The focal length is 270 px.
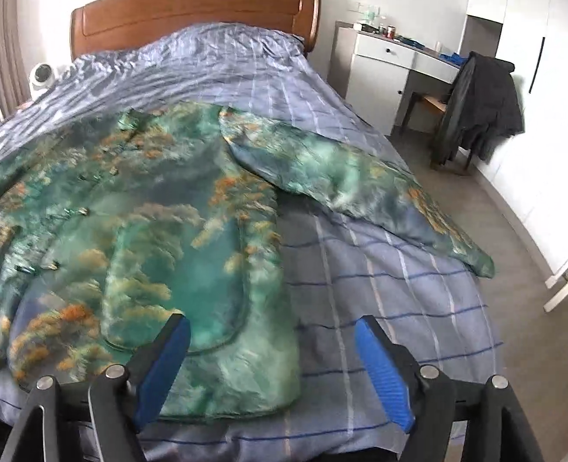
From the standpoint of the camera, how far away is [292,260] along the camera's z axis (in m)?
0.277

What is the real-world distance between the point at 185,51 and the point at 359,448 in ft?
5.010

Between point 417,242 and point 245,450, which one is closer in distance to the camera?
point 245,450

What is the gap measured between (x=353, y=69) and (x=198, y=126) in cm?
131.8

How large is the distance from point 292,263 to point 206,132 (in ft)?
0.974

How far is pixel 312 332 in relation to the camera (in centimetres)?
21.7

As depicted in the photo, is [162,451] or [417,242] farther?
[417,242]

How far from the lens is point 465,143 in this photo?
141.8 centimetres

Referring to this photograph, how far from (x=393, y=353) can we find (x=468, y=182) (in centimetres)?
199.2

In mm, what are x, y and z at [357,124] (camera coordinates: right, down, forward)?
(169, -243, 561)

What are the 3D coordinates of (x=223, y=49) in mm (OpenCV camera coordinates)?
(-290, -919, 1104)

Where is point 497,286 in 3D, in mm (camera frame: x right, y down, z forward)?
(1014, 242, 947)

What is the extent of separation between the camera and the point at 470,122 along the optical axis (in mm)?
1223

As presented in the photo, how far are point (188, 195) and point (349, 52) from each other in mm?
1562

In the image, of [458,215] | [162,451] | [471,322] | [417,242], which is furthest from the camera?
[458,215]

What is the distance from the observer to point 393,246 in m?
0.291

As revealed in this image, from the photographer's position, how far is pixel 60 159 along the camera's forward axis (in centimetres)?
35.9

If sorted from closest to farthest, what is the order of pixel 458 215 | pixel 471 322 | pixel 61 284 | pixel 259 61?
1. pixel 61 284
2. pixel 471 322
3. pixel 259 61
4. pixel 458 215

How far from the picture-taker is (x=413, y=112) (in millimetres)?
1837

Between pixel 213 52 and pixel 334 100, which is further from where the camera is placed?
pixel 213 52

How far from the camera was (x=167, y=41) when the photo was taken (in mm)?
1111

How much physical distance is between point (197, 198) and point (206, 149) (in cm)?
11.5

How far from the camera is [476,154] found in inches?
58.75
